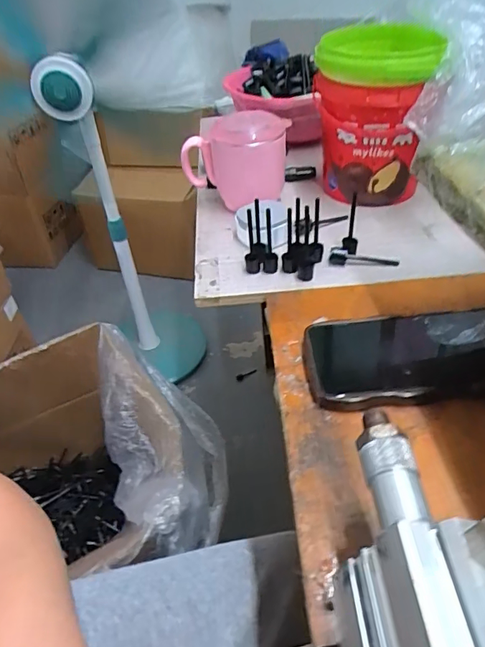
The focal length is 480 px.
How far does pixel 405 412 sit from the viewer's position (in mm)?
313

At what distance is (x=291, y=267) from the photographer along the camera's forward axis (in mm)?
445

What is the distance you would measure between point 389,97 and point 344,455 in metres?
0.336

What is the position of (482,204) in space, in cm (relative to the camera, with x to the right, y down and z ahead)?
(12.7, -6.3, 25.4)

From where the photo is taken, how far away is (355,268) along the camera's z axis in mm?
447

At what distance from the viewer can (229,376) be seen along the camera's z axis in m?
1.324

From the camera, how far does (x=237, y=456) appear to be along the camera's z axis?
4.229 ft

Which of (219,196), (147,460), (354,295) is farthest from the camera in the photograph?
(147,460)

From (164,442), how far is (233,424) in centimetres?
65.9

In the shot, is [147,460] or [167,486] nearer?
[167,486]

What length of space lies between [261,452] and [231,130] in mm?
962

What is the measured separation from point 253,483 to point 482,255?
981mm

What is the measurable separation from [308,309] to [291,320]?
20 mm

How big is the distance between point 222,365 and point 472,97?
1.017 m

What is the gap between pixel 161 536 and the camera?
559 mm

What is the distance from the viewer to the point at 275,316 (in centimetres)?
39.5

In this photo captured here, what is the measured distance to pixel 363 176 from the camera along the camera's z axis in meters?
0.498

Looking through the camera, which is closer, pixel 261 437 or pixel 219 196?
pixel 219 196

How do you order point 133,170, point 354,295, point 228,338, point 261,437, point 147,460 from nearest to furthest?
point 354,295 < point 147,460 < point 261,437 < point 228,338 < point 133,170

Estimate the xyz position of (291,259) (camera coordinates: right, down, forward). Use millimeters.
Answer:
(46, -60, 446)

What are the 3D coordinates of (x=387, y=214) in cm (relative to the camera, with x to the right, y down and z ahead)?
(15.7, -11.9, 52.2)

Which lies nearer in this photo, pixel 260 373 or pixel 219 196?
pixel 219 196

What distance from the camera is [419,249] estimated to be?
0.470m
